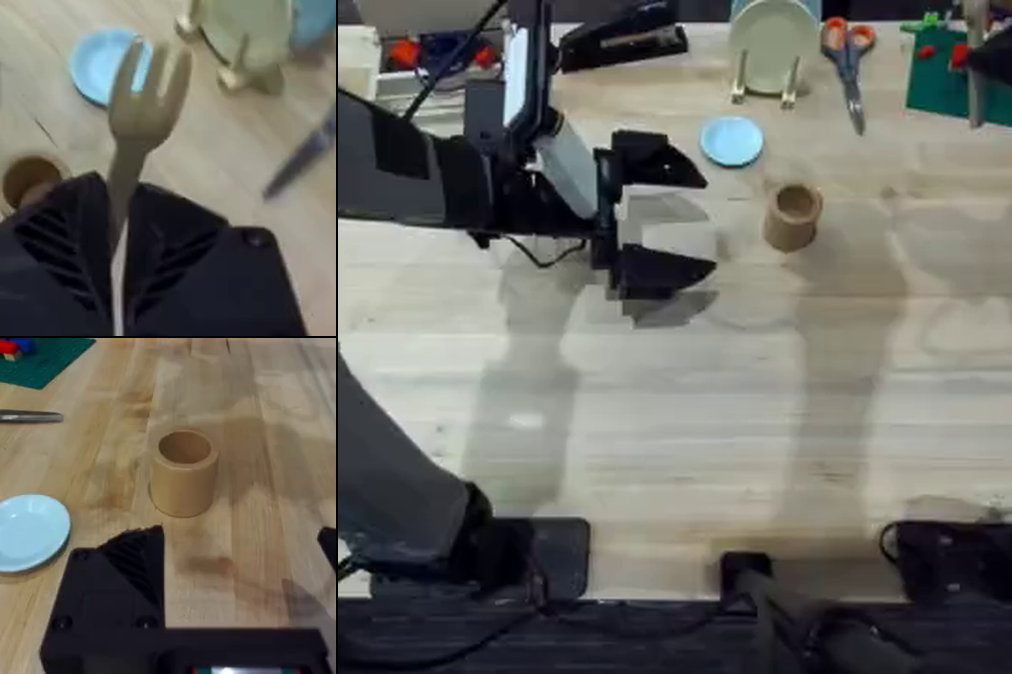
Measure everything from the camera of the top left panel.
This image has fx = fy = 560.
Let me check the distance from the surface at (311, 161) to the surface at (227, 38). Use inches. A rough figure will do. about 5 in
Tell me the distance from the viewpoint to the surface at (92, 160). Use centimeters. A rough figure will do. about 47 cm
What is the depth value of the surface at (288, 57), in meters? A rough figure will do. about 0.50 m
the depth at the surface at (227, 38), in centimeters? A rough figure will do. about 49 cm
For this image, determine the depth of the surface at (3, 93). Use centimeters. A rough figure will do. about 49 cm
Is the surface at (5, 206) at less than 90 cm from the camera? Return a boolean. true
